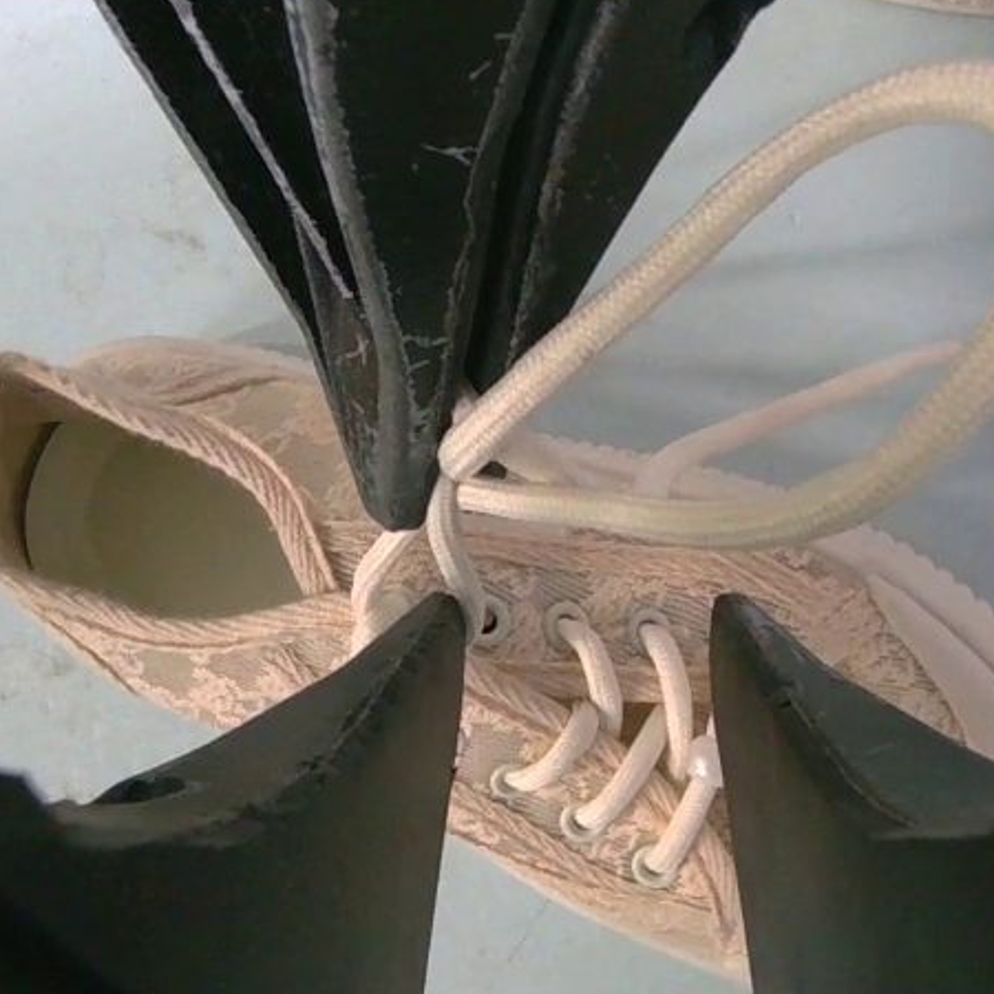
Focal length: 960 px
### In the camera image, which side of the shoe at [43, 445], left or right, is the one farther from the gripper?
left

### With sorted(objs, key=lambda o: o.x), would the shoe at [43, 445] appear after or before a detection at the image's centre column?
before

